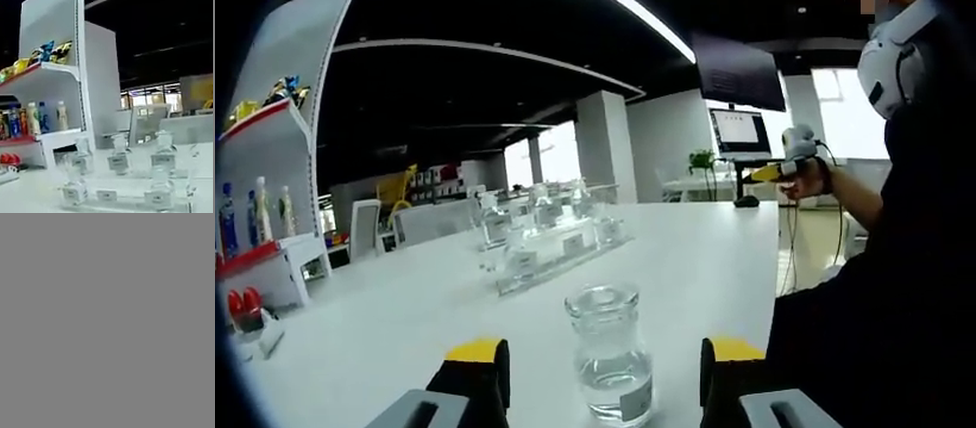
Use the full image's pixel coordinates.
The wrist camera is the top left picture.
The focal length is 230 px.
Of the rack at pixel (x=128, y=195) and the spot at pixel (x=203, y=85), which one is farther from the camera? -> spot at pixel (x=203, y=85)
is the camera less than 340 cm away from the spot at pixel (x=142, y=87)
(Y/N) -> N
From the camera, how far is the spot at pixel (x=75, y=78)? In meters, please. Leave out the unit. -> 1.389
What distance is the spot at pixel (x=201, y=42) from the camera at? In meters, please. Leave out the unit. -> 4.707
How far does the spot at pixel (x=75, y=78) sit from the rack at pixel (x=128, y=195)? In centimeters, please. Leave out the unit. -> 104.9
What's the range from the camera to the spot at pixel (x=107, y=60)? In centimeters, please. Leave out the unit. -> 393.4
